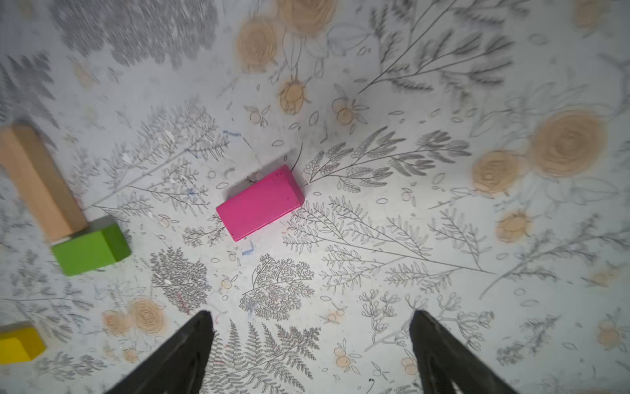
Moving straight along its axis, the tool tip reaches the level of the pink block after 8 cm.
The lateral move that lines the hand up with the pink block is 4 cm left.
